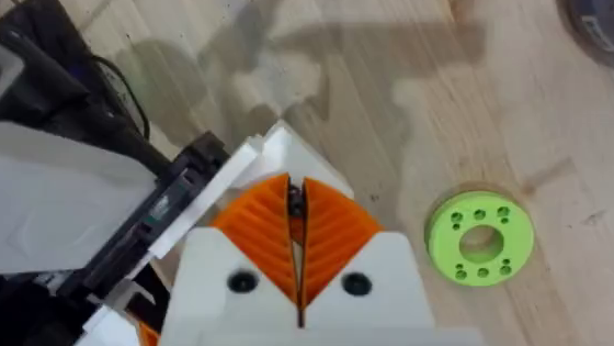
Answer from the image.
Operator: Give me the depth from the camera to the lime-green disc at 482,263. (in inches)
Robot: I'd say 14.1 in.
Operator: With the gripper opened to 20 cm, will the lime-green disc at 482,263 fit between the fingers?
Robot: Yes.
